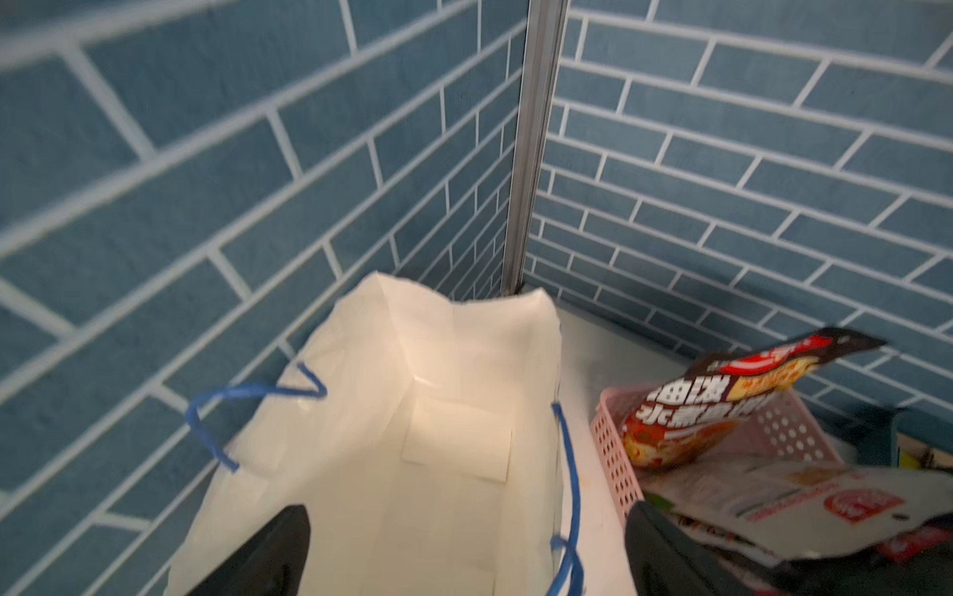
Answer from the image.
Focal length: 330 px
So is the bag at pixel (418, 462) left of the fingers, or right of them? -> left
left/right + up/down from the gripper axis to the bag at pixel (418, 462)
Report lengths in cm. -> 6.6 left, 29.1 down
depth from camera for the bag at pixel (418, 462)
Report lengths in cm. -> 46.8
